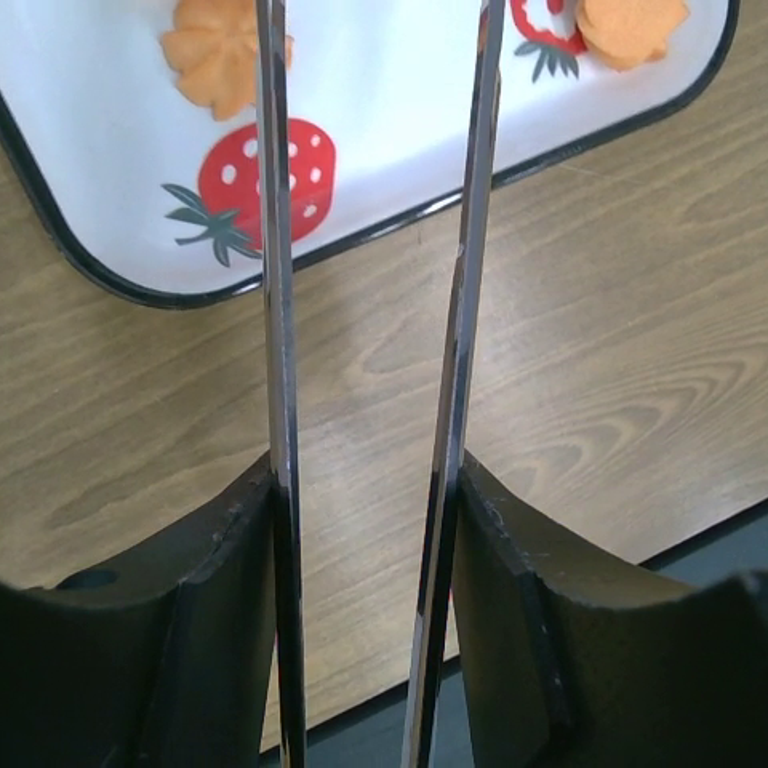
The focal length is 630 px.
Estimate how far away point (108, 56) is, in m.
0.207
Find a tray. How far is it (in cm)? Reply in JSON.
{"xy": [114, 152], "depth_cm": 21.3}
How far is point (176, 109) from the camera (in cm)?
21.5
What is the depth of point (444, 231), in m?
0.246
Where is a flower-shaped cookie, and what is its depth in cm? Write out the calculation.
Location: (210, 47)
Endpoints: (167, 60), (255, 60)
Apparent size = 255 - 167 = 88 px
Physical size ≈ 3.0 cm
Distance = focal length · physical size / apparent size = 630 · 3.0 / 88 = 21.5 cm
